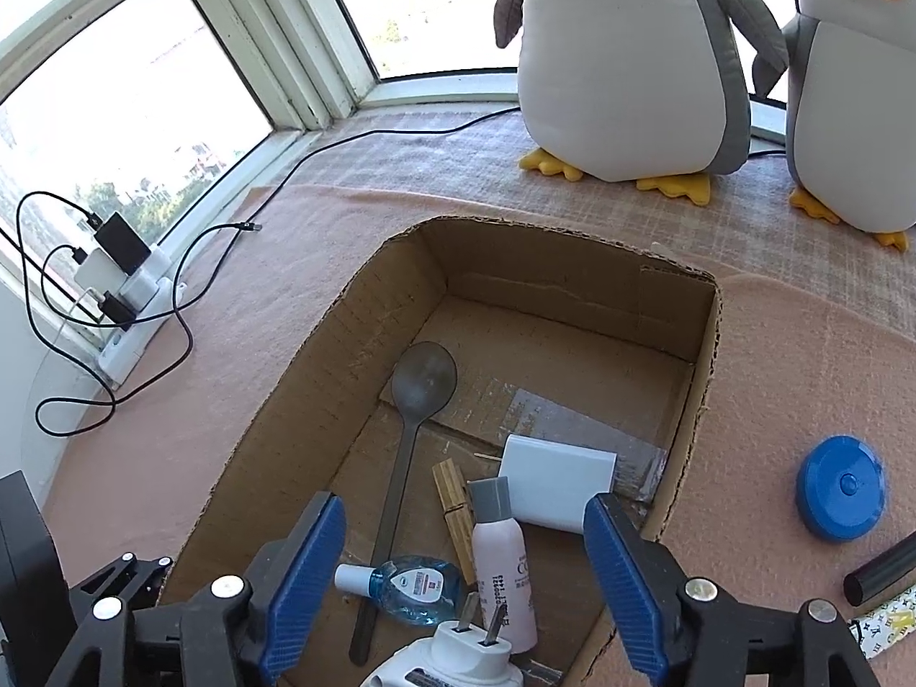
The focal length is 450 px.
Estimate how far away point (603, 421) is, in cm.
20.3
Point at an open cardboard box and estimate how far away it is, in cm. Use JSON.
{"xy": [317, 402], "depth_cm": 21.8}
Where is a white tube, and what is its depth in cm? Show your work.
Position in the image: (505, 567)
Endpoints: (475, 571), (528, 562)
Span in pixels = sqrt((528 - 475)^2 + (571 - 562)^2) = 54 px
True span ≈ 2.0 cm
Distance = focal length * true span / span in pixels = 450 * 2.0 / 54 = 16.7 cm
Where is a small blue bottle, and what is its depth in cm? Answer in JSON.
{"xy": [415, 585], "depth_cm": 17.4}
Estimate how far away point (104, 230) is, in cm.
33.0
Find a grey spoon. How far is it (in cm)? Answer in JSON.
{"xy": [424, 379], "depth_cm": 22.9}
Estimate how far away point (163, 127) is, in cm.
38.7
